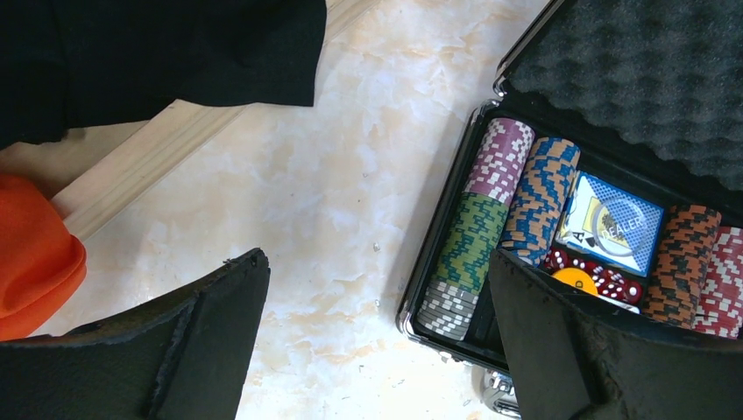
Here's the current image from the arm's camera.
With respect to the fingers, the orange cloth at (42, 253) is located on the left.
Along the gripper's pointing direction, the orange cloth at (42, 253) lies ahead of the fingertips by 3.1 centimetres.
